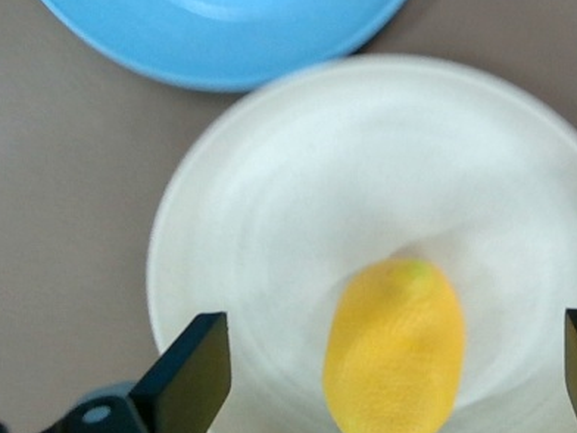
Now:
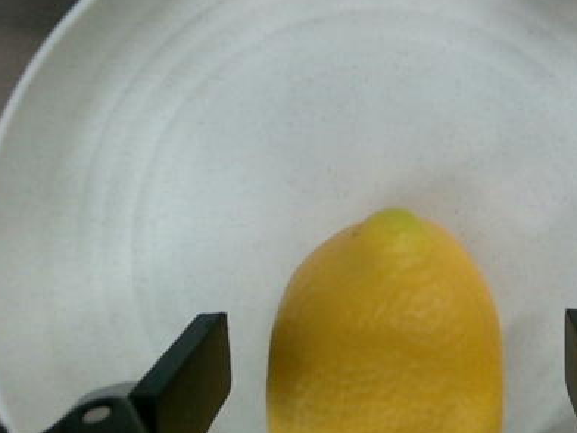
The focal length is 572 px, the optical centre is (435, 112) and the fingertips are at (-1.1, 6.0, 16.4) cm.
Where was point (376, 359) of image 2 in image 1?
[391, 347]
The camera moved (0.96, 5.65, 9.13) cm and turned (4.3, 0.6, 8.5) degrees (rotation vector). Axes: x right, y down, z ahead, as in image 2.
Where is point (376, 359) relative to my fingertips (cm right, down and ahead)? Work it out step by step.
Match in image 1: (391, 347)
Lens distortion: small
With the camera's turn undone = (391, 347) rotated by (-4.3, -0.6, -8.5) degrees = (423, 403)
Parallax in x = 423 - 376 = 47 px
Pixels from centre = 423 - 435 = -12 px
Depth = (focal length * move right - pixels from centre * move ahead) / parallax = (572 * 0.96 - (-12) * 9.13) / 47 = (549.12 - (-109.56)) / 47 = 658.68 / 47 = 14.0 cm
Right of the camera = (x - centre x) * depth / focal length = (376 - 435) * 14.0 / 572 = -1.4 cm
Down from the camera = (y - centre y) * depth / focal length = (359 - 112) * 14.0 / 572 = 6.0 cm
From the fingertips = (right, down, depth) - fingertips = (-1.4, 6.0, 14.0) - (-1.1, 6.0, 16.4) = (-0.3, 0.0, -2.4) cm
Between the fingers? yes
